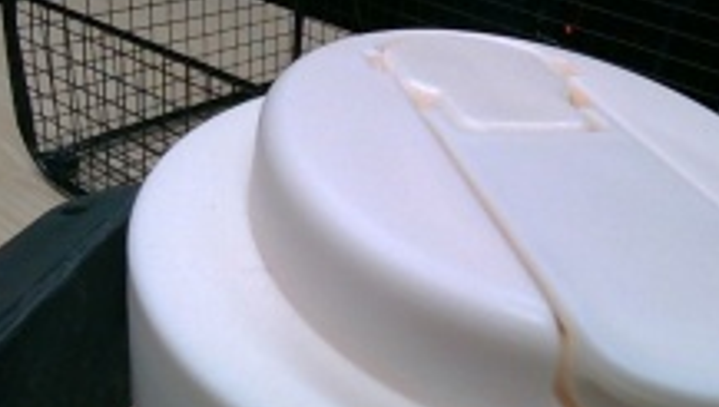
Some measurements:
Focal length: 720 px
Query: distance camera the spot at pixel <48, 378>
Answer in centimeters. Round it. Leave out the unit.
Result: 7
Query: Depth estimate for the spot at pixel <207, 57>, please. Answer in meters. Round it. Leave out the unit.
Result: 0.57
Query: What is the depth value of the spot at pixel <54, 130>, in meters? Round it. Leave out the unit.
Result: 0.45
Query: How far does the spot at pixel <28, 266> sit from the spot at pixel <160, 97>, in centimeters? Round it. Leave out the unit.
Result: 44
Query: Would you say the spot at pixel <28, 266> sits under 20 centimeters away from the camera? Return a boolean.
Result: true
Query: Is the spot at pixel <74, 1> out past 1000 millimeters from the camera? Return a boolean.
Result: false
